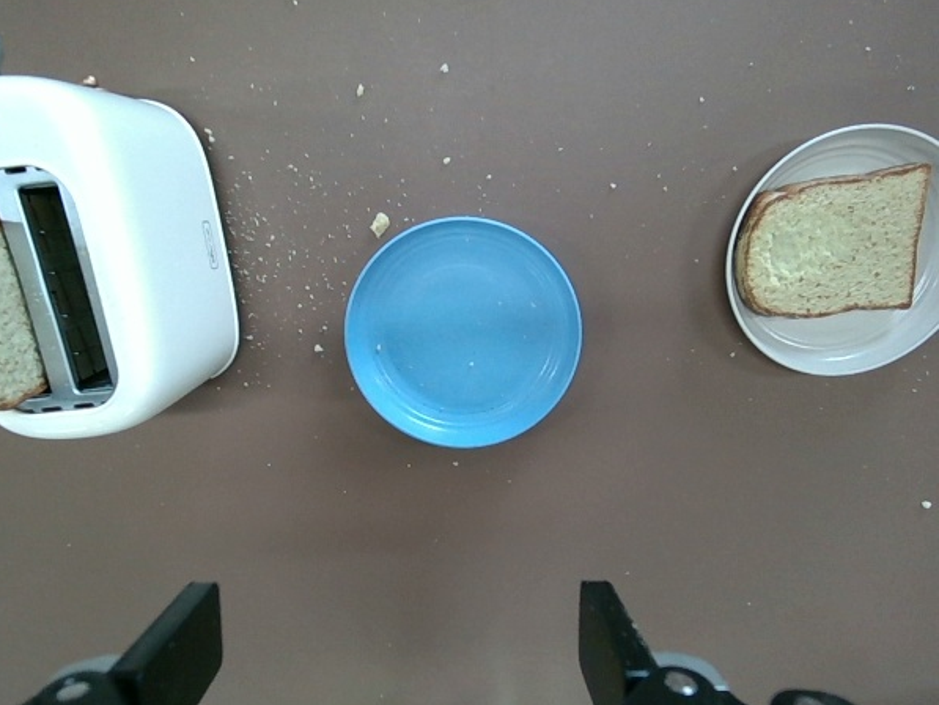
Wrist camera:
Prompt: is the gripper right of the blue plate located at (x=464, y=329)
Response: No.

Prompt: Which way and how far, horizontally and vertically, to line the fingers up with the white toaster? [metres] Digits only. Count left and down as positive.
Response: (0.177, -0.127)

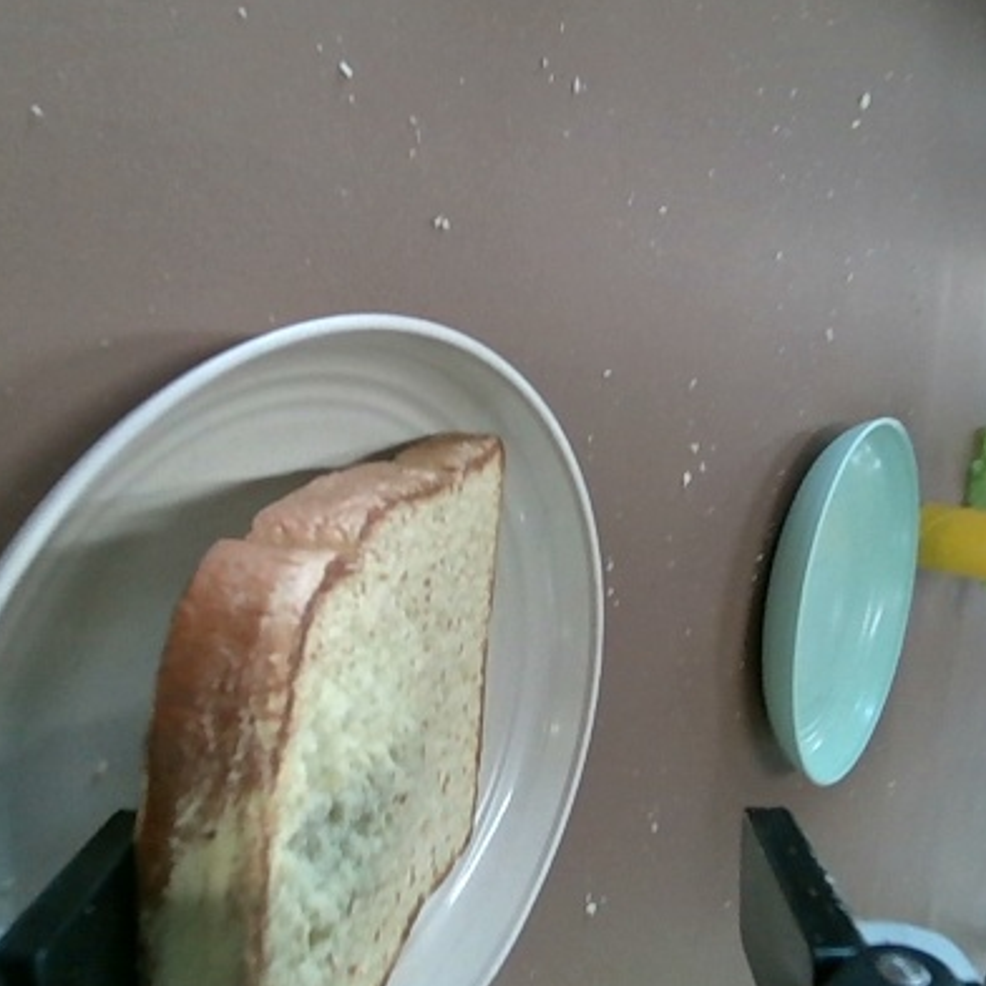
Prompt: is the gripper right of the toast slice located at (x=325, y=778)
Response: Yes.

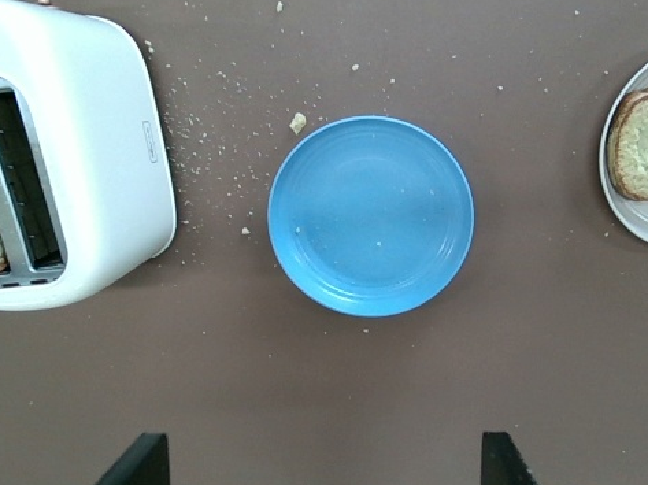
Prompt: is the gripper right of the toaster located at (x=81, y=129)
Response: Yes.

